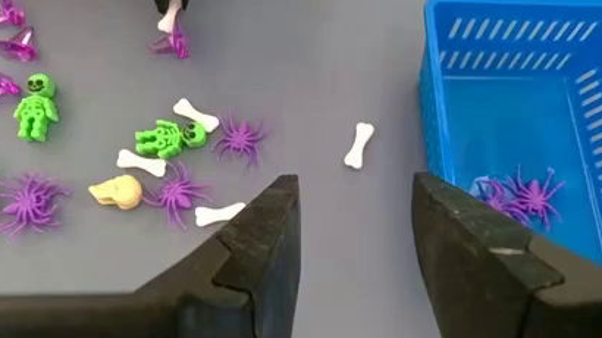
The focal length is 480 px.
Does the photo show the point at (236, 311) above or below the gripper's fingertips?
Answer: below
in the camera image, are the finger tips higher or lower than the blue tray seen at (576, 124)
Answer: lower
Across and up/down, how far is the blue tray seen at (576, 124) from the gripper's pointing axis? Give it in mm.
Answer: right by 138 / down by 39
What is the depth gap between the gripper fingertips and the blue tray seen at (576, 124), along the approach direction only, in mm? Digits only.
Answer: 152
